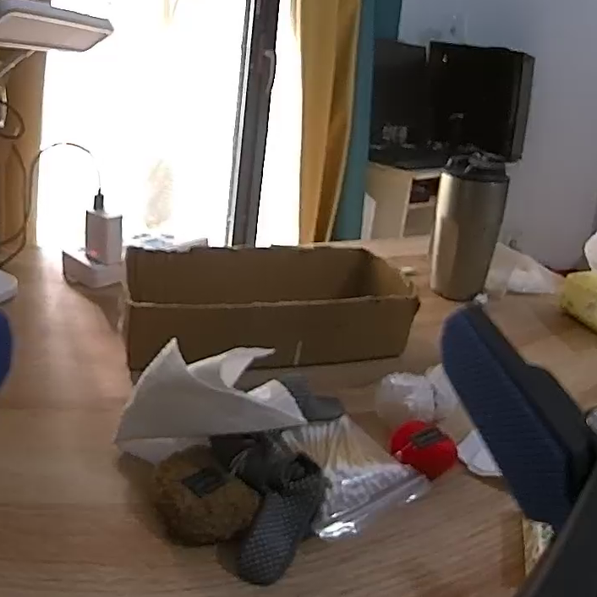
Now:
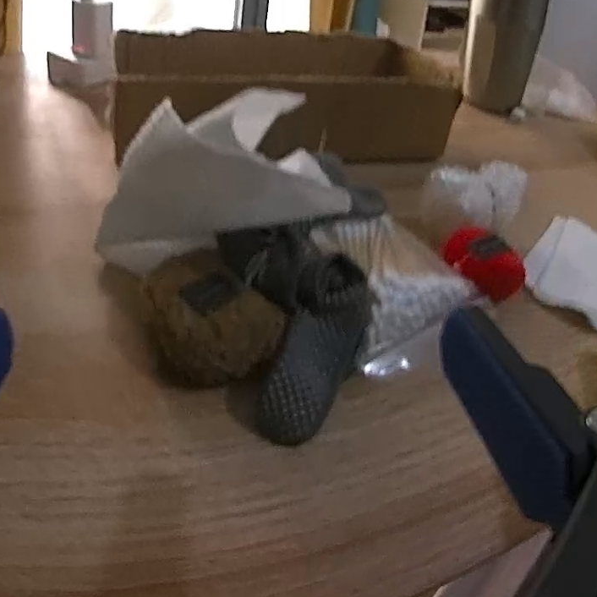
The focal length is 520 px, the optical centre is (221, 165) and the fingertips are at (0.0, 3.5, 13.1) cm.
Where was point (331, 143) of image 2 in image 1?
[306, 352]
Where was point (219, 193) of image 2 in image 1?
[210, 412]
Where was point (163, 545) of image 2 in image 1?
out of view
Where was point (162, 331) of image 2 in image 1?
[169, 508]
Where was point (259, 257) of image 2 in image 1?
[241, 455]
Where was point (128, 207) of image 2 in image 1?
[142, 415]
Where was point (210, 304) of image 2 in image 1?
[204, 490]
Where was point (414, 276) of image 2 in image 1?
[361, 466]
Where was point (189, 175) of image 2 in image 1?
[188, 399]
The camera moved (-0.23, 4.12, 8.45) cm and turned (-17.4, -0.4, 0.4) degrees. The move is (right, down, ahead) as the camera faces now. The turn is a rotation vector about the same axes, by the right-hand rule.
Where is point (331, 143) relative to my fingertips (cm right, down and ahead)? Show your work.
In image 1: (306, 352)
Lens distortion: too large to triangulate
Estimated depth ≈ 36.7 cm
Right of the camera = (x - centre x) · depth / focal length = (331 - 221) · 36.7 / 520 = 7.8 cm
Down from the camera = (y - centre y) · depth / focal length = (143 - 165) · 36.7 / 520 = -1.6 cm
From the fingertips = (right, down, depth) - fingertips = (7.8, -1.6, 36.7) - (0.0, 3.5, 13.1) = (7.8, -5.1, 23.6) cm
Would closing now pinch that exact spot? no
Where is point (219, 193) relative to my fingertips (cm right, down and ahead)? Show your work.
In image 1: (210, 412)
Lens distortion: too large to triangulate
Estimated depth ≈ 22.2 cm
Right of the camera = (x - centre x) · depth / focal length = (219 - 221) · 22.2 / 520 = -0.1 cm
Down from the camera = (y - centre y) · depth / focal length = (193 - 165) · 22.2 / 520 = 1.2 cm
From the fingertips = (right, down, depth) - fingertips = (-0.1, 1.2, 22.2) - (0.0, 3.5, 13.1) = (-0.1, -2.3, 9.1) cm
Would closing now pinch that exact spot? no
